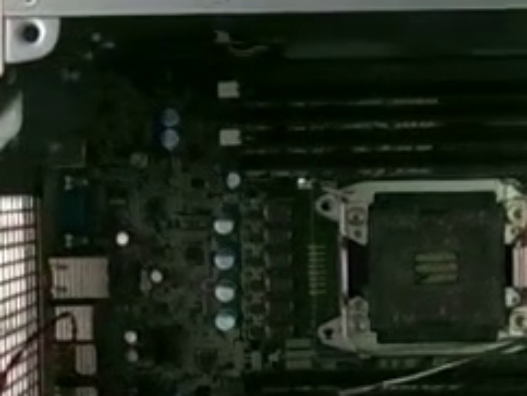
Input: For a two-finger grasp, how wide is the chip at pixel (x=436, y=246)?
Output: I'd say 5.9 centimeters.
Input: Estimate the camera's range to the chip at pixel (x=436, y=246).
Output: Maybe 37.5 centimeters.
